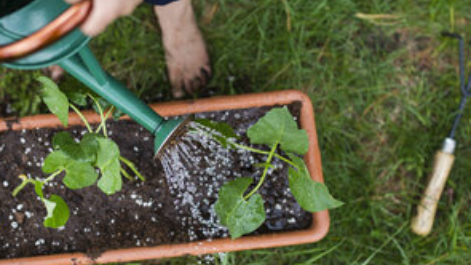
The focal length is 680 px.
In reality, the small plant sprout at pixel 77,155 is 0.131 meters wide.
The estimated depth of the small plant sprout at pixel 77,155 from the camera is 0.782 meters.
